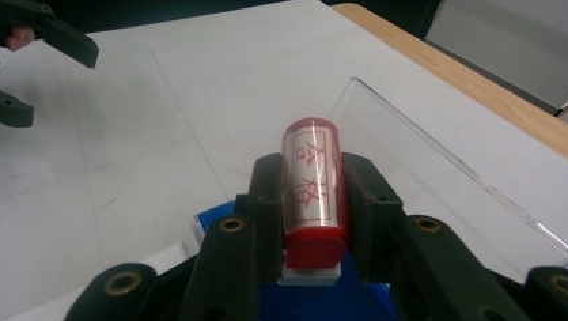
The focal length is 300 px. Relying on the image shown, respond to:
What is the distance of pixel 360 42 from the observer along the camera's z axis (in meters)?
0.410

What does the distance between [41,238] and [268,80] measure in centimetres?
24.8

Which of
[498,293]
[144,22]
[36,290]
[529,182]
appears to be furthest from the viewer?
[144,22]

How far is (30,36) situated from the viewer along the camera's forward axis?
0.756 ft

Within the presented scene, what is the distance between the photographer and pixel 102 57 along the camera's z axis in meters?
0.351

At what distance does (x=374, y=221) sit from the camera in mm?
72

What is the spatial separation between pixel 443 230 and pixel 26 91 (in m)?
0.391

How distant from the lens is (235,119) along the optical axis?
29.2 cm

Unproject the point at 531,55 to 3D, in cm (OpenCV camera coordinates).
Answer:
(107.6, -45.7, 127.0)

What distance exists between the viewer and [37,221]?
20.9cm

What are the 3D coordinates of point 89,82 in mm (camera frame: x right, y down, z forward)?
(-212, -85, 319)

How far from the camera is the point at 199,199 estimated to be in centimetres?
22.9

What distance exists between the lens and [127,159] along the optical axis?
0.251 m

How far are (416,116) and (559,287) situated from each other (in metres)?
0.282

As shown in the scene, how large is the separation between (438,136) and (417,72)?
0.117m

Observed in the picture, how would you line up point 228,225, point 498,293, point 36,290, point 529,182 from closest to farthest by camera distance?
1. point 498,293
2. point 228,225
3. point 36,290
4. point 529,182

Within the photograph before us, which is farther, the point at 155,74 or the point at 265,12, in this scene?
the point at 265,12

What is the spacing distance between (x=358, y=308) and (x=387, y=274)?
10.9cm

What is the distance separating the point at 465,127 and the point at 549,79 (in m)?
1.377

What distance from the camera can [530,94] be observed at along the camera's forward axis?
52.16 inches

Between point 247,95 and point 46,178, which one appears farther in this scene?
point 247,95

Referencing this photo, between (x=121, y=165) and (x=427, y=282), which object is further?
(x=121, y=165)

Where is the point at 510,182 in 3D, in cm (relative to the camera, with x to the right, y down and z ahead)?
(19.9, 2.0, 25.6)
